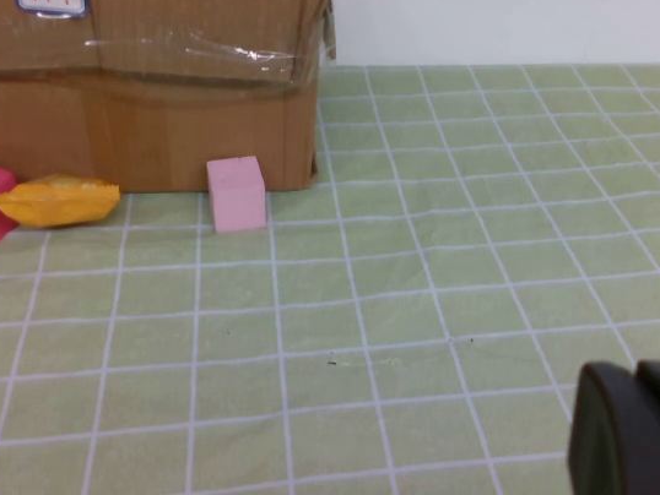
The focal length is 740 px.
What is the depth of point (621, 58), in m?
0.763
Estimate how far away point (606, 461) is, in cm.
10.0
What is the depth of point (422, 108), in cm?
67.5
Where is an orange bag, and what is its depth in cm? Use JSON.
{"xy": [59, 200], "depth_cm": 50.0}
